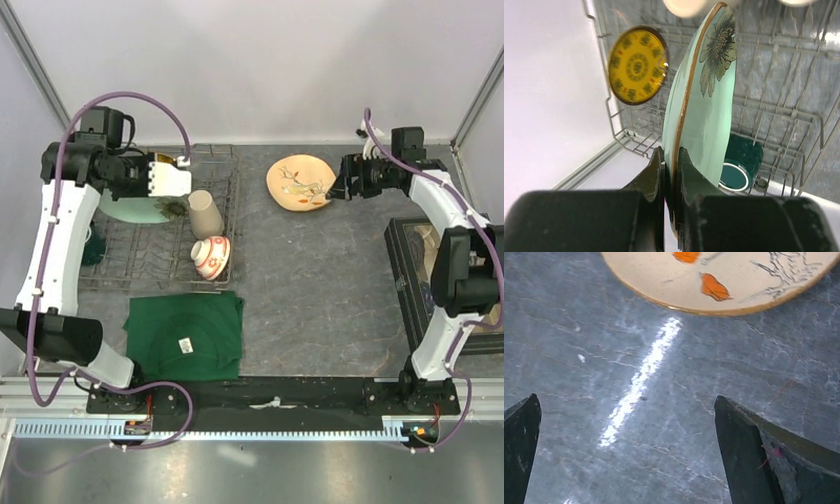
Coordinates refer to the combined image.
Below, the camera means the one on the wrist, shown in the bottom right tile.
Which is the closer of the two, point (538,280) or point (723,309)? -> Point (723,309)
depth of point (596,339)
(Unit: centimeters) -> Approx. 30.7 centimeters
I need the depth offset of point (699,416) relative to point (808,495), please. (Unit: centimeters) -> Approx. 20.1 centimeters
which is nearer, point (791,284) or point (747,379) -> Point (791,284)
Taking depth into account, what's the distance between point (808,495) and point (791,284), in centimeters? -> Approx. 17.7 centimeters
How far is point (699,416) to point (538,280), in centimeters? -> Approx. 20.4 centimeters
